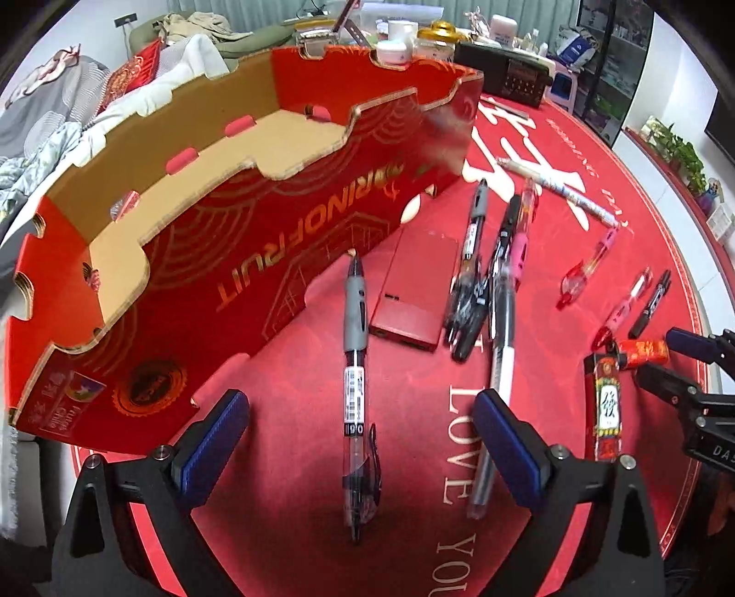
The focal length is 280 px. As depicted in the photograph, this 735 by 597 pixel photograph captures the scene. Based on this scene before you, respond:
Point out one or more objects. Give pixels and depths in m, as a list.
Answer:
- red desk [414, 527]: 0.095 m

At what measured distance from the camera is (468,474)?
0.345 ft

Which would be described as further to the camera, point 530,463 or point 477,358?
point 477,358

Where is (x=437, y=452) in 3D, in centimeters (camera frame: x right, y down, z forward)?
(3.4, 6.1, 11.1)

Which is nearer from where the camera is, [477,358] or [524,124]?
[477,358]

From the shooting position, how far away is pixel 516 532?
0.290ft

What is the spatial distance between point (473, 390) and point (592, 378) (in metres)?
0.075

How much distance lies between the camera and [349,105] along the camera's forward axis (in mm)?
210

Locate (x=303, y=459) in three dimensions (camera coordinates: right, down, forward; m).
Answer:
(-0.025, 0.064, 0.111)

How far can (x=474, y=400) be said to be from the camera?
0.121m

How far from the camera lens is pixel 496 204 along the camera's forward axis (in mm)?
181

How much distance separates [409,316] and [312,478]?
8.7 centimetres

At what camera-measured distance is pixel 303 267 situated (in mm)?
120

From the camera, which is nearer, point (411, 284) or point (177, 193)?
point (411, 284)

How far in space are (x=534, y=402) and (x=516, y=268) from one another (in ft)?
0.247

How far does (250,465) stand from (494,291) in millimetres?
146

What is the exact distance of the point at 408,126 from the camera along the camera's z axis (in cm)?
10.4

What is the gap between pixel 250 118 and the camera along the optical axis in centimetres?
25.1
